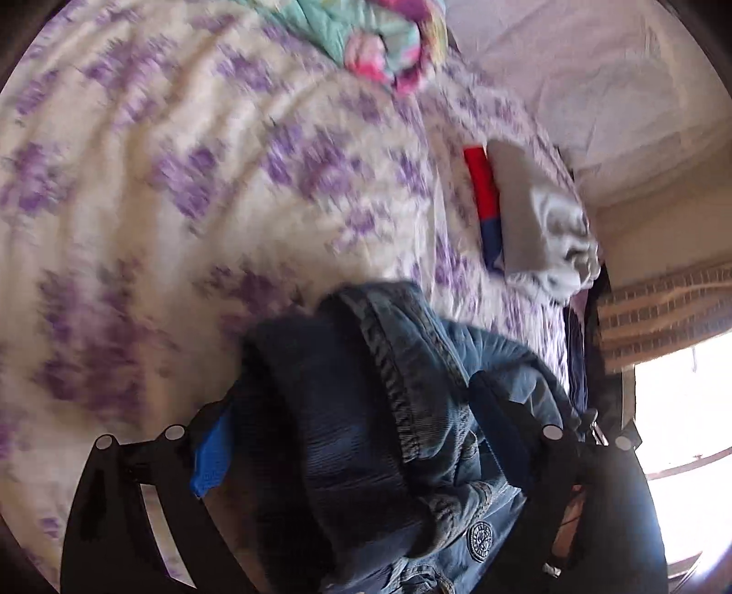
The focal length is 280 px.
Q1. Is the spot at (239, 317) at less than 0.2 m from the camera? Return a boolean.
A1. True

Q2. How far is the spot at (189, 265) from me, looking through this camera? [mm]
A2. Around 103 mm.

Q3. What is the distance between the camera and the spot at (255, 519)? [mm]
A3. Around 87 mm.

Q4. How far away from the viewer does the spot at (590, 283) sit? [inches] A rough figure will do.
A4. Around 15 in.

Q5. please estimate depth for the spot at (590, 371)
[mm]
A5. Around 801 mm.

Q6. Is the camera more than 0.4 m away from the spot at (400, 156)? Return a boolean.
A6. False

